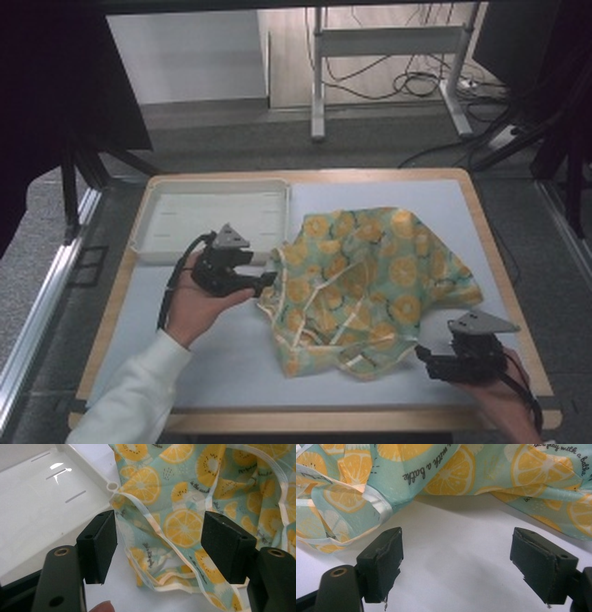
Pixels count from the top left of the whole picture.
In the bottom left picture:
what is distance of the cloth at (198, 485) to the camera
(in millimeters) ~200 millimeters.
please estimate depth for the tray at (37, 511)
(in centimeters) ~23.0 centimeters.
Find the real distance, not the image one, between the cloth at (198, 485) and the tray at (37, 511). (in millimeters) ~228 millimeters.
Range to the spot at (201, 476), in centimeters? ~20.0 centimeters.
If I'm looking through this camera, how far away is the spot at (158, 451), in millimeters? ~231 millimeters.
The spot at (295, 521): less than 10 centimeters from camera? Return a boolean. False
